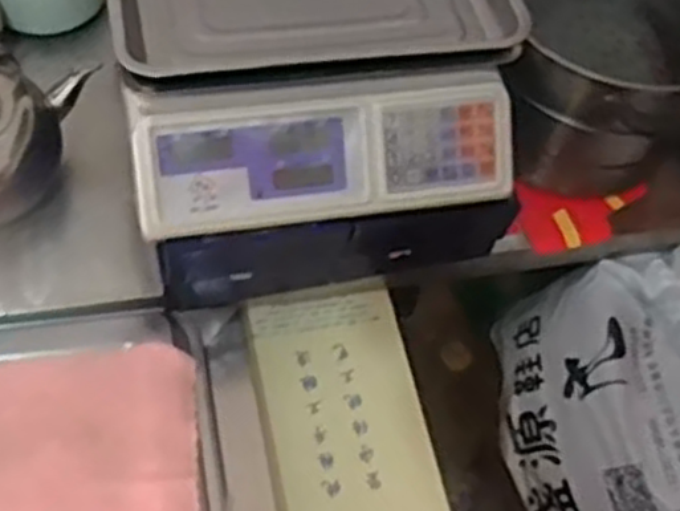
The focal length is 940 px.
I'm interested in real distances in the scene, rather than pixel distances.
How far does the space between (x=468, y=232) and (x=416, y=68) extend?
0.19 meters

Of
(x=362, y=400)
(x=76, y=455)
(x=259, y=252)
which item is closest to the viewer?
(x=76, y=455)

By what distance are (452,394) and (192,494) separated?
0.62 m

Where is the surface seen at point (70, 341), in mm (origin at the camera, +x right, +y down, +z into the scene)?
(-234, 75, 810)

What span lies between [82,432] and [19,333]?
0.11 m

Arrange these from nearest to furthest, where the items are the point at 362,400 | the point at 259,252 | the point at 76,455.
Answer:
the point at 76,455, the point at 259,252, the point at 362,400

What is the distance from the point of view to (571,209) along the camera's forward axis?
100.5 cm

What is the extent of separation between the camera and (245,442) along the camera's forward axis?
2.802 feet

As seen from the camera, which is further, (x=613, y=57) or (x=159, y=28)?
(x=613, y=57)

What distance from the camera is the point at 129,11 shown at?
76.7cm

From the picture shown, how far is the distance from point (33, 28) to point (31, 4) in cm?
2.6

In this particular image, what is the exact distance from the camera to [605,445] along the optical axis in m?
0.99

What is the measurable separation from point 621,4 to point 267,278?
475 mm

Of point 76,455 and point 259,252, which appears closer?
point 76,455

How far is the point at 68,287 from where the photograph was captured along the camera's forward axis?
90.6 centimetres

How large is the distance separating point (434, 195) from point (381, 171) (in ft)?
0.18

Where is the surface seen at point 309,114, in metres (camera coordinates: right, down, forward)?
(-0.026, -0.120, 0.798)

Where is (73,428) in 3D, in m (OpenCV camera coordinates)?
(-0.221, 0.143, 0.776)

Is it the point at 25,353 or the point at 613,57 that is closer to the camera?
the point at 25,353

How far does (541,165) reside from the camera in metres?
0.97

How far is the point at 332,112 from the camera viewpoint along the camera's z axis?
2.628 ft

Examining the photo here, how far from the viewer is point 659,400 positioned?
994 millimetres

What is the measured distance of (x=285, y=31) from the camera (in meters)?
0.82
